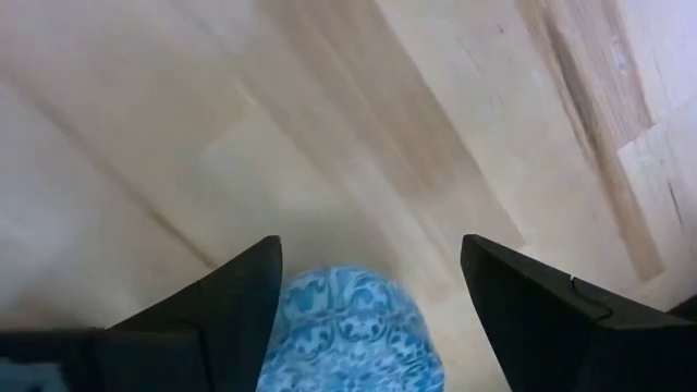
Is the blue patterned holder @ (351, 333) more distant from the camera than 44 millimeters? True or false?
True.

How far away does the spot at pixel (194, 26) sit from the point where this was shot? Measure in mm.
Approximately 94 millimeters.

How much distance lies between the blue patterned holder @ (351, 333) and the spot at pixel (377, 289), point to point? Measure in mm.
Approximately 16 millimeters.

So how far away from us is the spot at pixel (56, 88) in this picture? Measure in mm.
Approximately 96 millimeters.

How far apart are the spot at pixel (589, 211) and the spot at pixel (441, 320) in real space, point to point? Measure in mm.
Approximately 71 millimeters.

Give me the range from the camera to the spot at pixel (441, 320). Measure in mm.
Approximately 147 millimeters.

Camera-to-spot at pixel (589, 211) range? Measure in mm.
Approximately 132 millimeters.

Given 90 millimeters, is the spot at pixel (97, 357) nearer the camera than that? True or false?
True.

